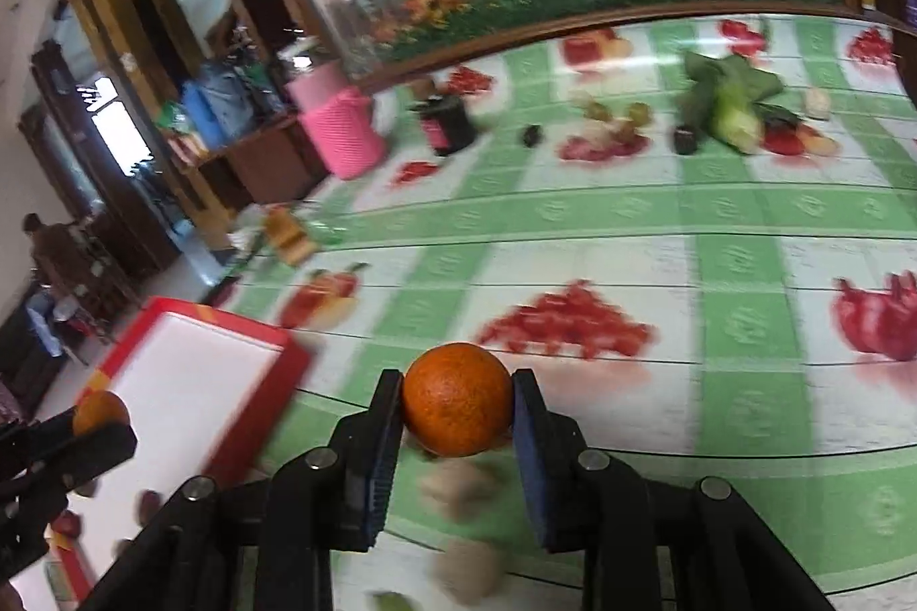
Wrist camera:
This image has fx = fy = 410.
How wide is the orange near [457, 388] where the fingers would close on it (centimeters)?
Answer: 2.9 centimeters
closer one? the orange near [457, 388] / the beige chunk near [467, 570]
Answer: the orange
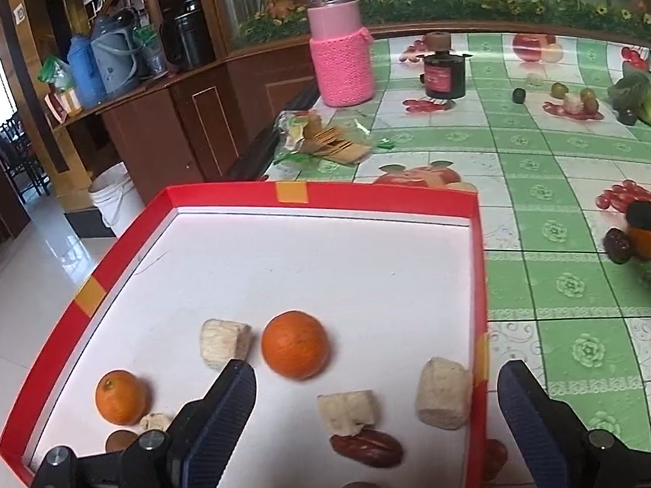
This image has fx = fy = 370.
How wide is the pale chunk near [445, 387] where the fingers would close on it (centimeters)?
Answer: 2.3 centimeters
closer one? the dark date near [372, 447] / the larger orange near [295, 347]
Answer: the dark date
